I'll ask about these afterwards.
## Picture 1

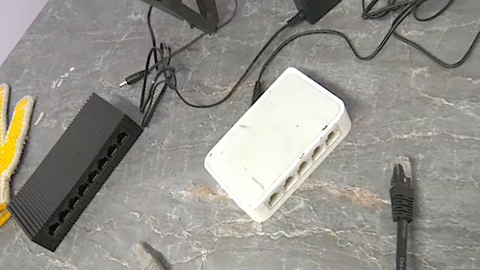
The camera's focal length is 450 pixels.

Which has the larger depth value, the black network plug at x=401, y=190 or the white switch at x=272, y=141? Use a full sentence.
Between the black network plug at x=401, y=190 and the white switch at x=272, y=141, the more distant from the lens is the white switch.
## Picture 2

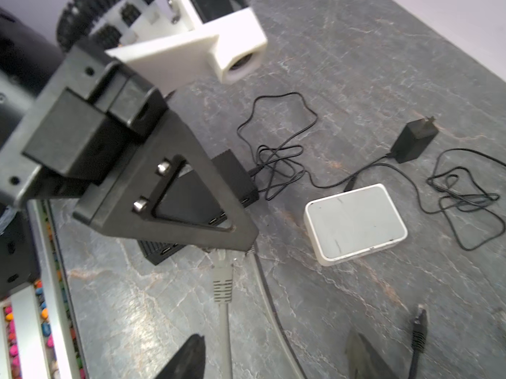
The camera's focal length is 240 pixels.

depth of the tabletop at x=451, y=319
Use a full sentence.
From where the picture was taken, the tabletop at x=451, y=319 is about 10.1 inches away.
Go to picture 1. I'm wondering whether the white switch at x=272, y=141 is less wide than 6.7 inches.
yes
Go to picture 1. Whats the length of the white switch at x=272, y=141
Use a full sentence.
The true length of the white switch at x=272, y=141, not its pixel size, is 4.1 inches.
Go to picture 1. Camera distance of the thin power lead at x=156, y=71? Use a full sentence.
Along the camera's viewing axis, the thin power lead at x=156, y=71 is 18.7 inches out.
